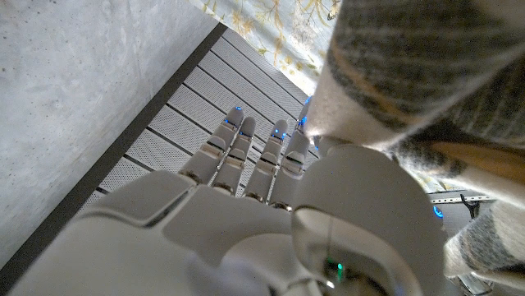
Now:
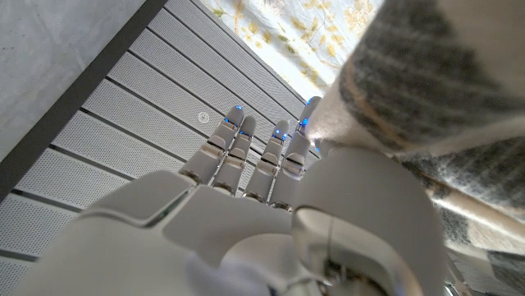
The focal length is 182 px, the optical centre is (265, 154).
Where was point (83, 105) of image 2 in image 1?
[149, 125]
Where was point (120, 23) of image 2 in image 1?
[179, 63]
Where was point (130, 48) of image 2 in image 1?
[184, 81]
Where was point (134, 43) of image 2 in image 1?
[187, 78]
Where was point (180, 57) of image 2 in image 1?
[221, 87]
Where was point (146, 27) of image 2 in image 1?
[196, 65]
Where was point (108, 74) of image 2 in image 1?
[168, 101]
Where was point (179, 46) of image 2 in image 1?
[220, 79]
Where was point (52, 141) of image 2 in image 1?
[126, 152]
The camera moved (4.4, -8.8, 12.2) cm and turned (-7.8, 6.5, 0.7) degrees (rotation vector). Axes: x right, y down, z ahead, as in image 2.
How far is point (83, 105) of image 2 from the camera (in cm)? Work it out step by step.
In image 1: (149, 125)
Lens distortion: small
With the camera's turn undone = (149, 125) rotated by (7.8, -6.5, -0.7) degrees = (112, 97)
Shift in x = 112 - 83 = 29 px
Pixels from centre = 112 - 265 = -153 px
Depth = (focal length · move right - pixels from centre · move ahead) / shift = (182 · 4.4 - (-153) · 12.2) / 29 = (800.8 - (-1866.6)) / 29 = 2667.4 / 29 = 92.0 cm
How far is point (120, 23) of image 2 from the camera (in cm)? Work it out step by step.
In image 1: (179, 63)
Lens distortion: small, but non-square pixels can throw off triangulation
Estimated depth ≈ 102.9 cm
